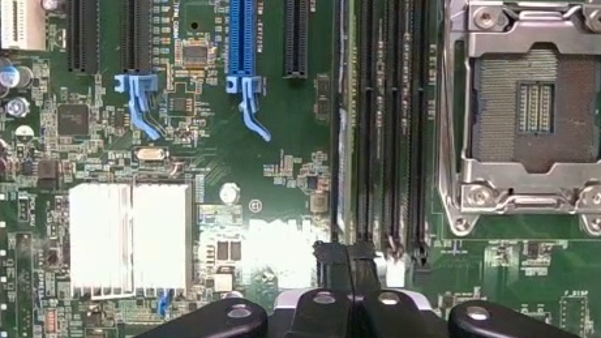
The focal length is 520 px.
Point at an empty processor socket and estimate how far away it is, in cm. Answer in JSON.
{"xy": [541, 101], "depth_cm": 20.4}
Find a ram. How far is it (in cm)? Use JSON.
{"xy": [350, 42], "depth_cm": 19.7}
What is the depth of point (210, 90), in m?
0.203
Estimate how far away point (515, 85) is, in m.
0.203
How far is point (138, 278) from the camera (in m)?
0.197
